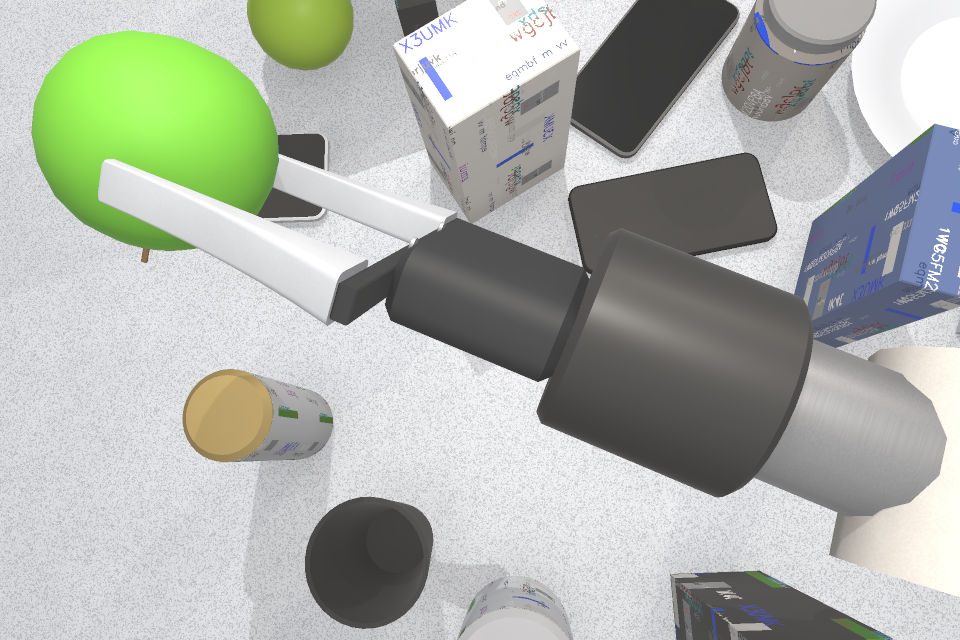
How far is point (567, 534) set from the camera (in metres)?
0.492

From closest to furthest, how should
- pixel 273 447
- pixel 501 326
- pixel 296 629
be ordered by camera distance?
pixel 501 326 → pixel 273 447 → pixel 296 629

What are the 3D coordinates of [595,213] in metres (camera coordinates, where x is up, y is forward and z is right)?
(0.082, 0.527, 0.089)

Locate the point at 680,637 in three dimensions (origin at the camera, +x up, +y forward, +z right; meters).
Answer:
(-0.213, 0.460, 0.135)

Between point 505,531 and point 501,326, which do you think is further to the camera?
point 505,531

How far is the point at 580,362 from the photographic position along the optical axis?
20.8 cm

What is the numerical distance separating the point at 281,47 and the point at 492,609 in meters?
0.426

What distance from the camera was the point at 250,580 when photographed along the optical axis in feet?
1.642

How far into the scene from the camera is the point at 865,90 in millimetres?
521

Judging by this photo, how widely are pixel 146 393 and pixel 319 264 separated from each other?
16.07 inches

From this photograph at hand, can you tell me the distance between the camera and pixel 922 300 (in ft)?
1.205

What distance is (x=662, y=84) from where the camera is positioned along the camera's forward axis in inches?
21.42

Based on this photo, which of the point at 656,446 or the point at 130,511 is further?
the point at 130,511

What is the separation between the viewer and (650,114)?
54.0cm

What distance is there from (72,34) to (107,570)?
1.480 feet

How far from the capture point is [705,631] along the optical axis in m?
0.391

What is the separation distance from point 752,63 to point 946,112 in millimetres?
173
